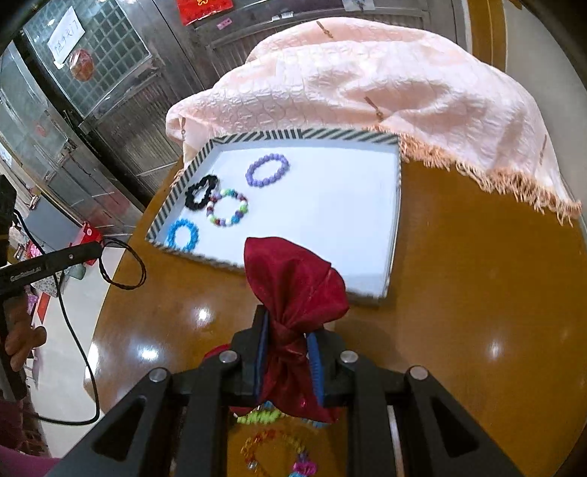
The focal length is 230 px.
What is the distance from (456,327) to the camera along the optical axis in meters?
0.17

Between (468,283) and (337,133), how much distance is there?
259 mm

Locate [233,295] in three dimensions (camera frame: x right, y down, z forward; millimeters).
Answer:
(-68, 64, 251)

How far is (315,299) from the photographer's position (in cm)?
9.6

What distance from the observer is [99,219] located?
5.611 feet

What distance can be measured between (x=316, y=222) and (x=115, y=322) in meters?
0.36

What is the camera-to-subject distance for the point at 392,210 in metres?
0.25

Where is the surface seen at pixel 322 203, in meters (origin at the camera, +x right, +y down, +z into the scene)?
(0.036, -0.043, 0.282)

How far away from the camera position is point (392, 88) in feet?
0.87

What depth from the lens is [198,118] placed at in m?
0.41

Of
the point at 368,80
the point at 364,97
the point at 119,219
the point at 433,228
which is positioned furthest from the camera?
the point at 119,219

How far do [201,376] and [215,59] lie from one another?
78.5 centimetres

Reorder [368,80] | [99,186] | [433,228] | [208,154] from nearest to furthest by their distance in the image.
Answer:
[433,228] < [368,80] < [208,154] < [99,186]

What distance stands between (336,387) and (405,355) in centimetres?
14.9

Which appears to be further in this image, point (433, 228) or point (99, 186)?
point (99, 186)

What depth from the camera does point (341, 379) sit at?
67mm

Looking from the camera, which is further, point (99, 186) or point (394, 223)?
point (99, 186)

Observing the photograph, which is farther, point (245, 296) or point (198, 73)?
point (198, 73)

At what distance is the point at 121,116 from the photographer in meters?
0.72

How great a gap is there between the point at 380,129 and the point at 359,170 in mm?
93

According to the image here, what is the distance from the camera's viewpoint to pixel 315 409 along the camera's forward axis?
0.09m

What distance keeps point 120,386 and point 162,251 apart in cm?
23.0

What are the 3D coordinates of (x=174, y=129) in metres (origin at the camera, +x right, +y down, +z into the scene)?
(-0.242, -0.229, 0.390)
